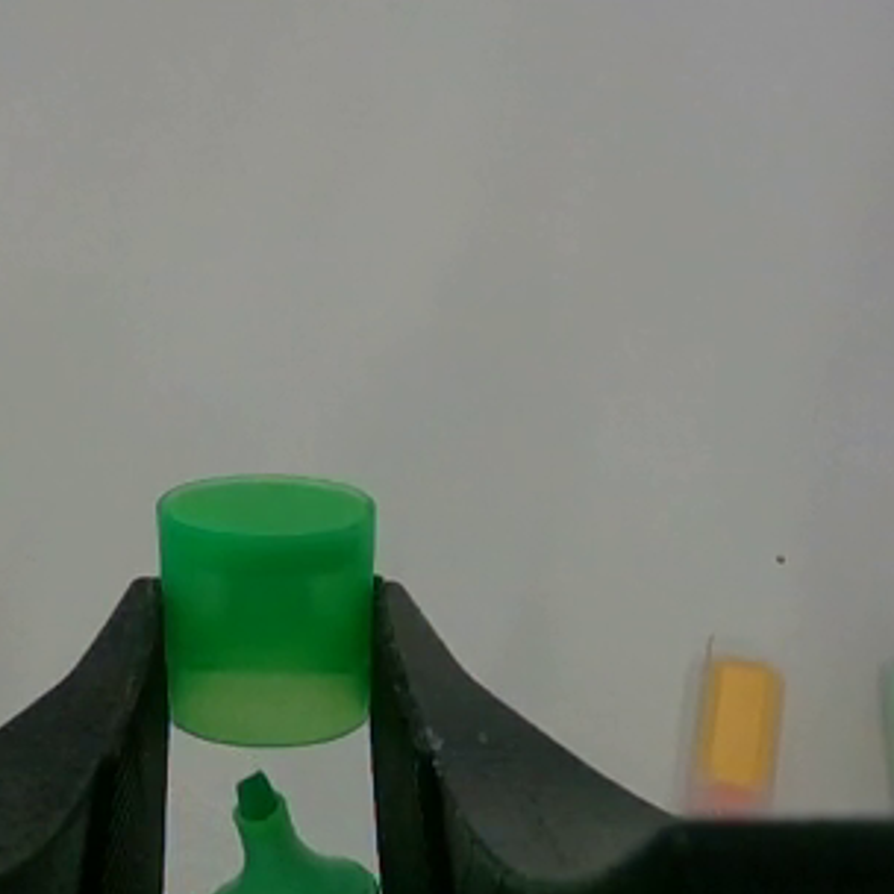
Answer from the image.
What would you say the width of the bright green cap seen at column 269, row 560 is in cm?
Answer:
roughly 2.5 centimetres
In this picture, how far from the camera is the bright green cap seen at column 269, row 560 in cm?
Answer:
roughly 13.2 centimetres
